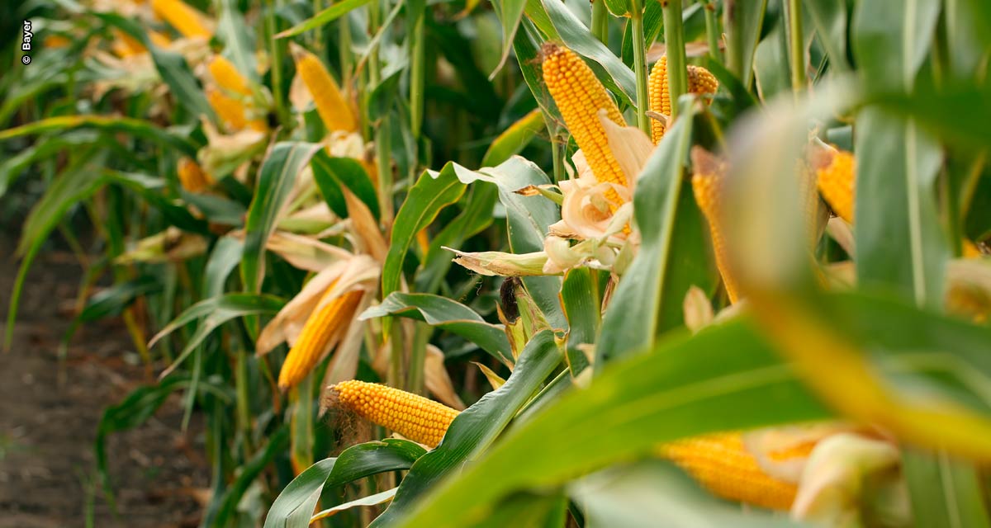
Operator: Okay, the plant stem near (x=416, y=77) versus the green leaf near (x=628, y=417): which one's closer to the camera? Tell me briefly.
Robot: The green leaf, by the look of it.
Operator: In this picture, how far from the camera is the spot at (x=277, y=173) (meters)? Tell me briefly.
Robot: The camera is 1.85 metres from the spot at (x=277, y=173).
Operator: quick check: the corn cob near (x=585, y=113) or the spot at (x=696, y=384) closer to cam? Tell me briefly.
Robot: The spot at (x=696, y=384) sits closer.
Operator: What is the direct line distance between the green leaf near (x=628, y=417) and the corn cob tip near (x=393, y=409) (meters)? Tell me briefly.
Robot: approx 0.48 metres
